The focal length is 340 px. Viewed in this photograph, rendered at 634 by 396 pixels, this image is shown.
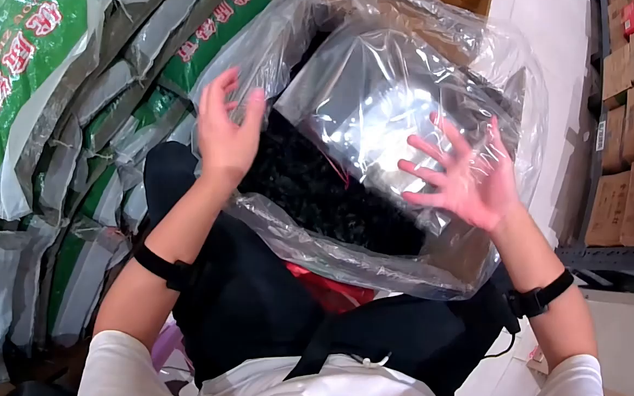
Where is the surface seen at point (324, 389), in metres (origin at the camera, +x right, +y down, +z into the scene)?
(0.006, 0.215, 0.329)

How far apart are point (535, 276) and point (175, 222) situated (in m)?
0.430

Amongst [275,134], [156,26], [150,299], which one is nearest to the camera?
[150,299]

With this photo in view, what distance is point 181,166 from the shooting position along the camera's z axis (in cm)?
52.9

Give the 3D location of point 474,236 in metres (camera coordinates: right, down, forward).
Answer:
(0.273, 0.073, 0.536)

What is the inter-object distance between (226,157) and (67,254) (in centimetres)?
58.4

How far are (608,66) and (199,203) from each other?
1.711 m

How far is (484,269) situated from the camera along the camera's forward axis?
0.485 metres

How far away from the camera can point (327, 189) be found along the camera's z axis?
78.3 cm

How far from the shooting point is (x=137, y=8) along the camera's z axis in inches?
17.33

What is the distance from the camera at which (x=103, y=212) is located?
677 millimetres

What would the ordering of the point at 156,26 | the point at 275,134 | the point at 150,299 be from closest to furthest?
the point at 150,299 < the point at 156,26 < the point at 275,134

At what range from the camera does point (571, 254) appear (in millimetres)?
1015

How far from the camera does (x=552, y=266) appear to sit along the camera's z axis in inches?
13.06

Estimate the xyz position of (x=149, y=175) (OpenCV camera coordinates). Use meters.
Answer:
(-0.282, -0.031, 0.513)

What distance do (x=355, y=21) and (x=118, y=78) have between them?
0.453 meters

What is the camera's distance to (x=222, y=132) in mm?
360

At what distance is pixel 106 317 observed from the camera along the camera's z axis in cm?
30.3

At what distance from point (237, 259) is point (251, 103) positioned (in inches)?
9.16

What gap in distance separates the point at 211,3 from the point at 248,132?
0.479 meters

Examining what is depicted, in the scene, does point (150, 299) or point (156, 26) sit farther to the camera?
point (156, 26)
